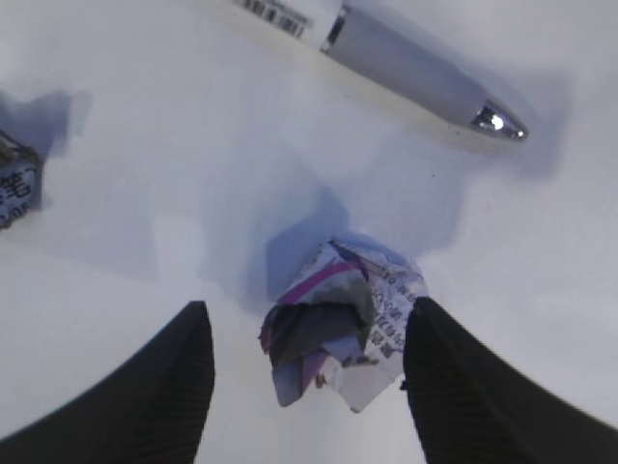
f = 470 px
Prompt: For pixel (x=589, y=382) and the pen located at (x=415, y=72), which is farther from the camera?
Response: Pixel (x=589, y=382)

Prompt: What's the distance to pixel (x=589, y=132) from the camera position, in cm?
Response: 13 cm

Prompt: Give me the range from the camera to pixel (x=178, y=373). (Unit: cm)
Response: 9 cm

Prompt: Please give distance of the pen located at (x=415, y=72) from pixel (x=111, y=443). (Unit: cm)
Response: 9 cm

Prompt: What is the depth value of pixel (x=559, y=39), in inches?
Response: 5 in

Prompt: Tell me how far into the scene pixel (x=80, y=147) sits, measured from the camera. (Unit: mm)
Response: 125 mm

